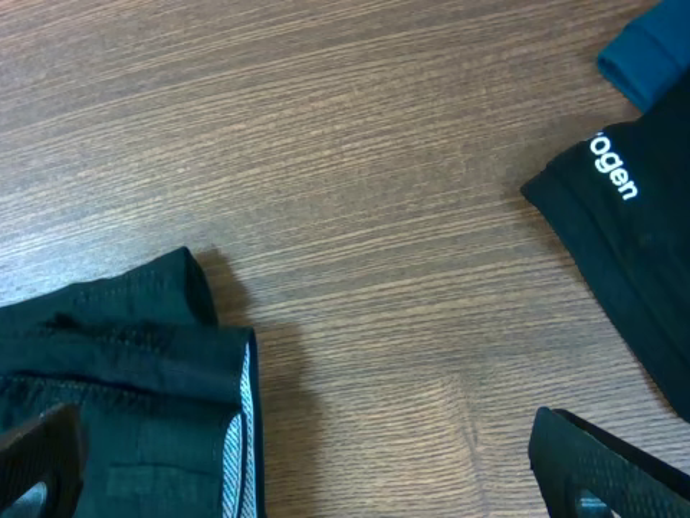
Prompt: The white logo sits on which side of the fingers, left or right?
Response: Right

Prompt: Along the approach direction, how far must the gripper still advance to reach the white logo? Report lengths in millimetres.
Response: 113 millimeters

